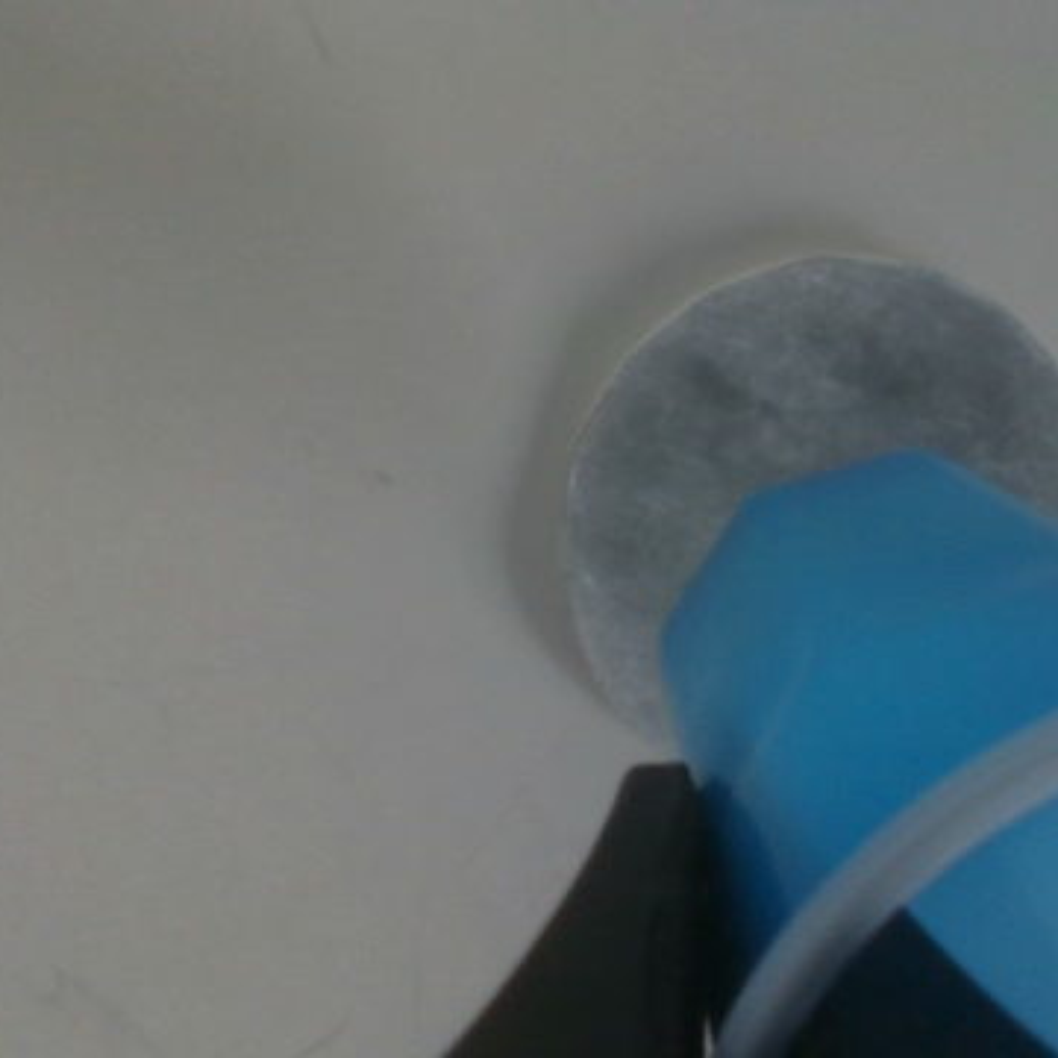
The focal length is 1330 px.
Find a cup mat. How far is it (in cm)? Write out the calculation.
Pixel: (774, 365)
Opposite edges: (566, 563), (1045, 353)
Size in pixels = sqrt((1045 - 566)^2 + (563 - 353)^2) = 523 px
True size ≈ 8.4 cm
Depth = focal length * true size / size in pixels = 1330 * 8.4 / 523 = 21.4 cm
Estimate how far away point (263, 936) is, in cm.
22.3
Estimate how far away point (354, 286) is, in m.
0.206
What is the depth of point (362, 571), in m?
0.214
